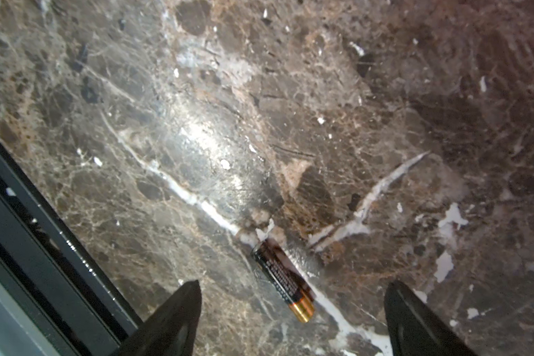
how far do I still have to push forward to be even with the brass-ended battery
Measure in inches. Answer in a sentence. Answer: The approach depth from the fingertips to the brass-ended battery is about 0.7 inches.
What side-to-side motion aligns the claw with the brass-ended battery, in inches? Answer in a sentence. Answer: For the fingers to line up with the brass-ended battery, the hand should shift 0.1 inches to the left.
